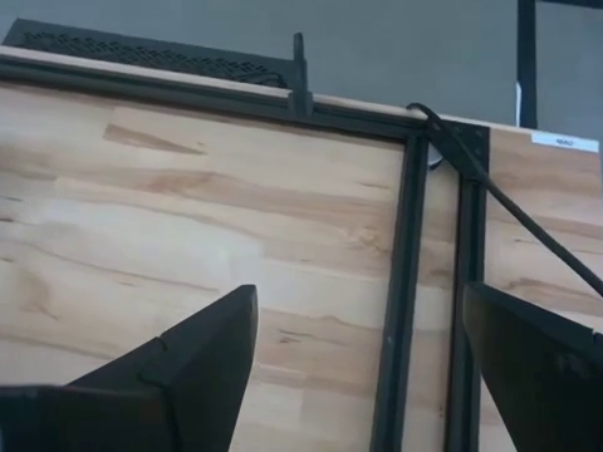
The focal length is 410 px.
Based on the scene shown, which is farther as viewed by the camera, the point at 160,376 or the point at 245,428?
the point at 245,428

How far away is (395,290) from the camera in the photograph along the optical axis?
1.101 feet

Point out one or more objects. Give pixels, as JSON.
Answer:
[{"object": "cable", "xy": [529, 224]}]

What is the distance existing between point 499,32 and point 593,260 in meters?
1.576

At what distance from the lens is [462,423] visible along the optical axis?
0.295m

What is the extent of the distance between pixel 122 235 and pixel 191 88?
16.0cm

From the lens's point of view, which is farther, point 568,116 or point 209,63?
point 568,116

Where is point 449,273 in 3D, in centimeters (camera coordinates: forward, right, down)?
(35.1, 13.0, 4.1)

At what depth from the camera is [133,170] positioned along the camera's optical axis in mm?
395

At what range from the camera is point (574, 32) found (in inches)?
62.88

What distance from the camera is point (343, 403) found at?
313 mm

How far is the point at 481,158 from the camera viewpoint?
368 millimetres

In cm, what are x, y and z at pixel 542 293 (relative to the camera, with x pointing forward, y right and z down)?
(34.2, 21.0, 5.9)

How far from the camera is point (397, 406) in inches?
11.76

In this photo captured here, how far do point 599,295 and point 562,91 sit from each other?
4.847ft

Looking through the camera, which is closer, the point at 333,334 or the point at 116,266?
the point at 333,334

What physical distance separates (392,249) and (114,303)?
24.2cm

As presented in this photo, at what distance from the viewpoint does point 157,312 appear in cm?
34.4
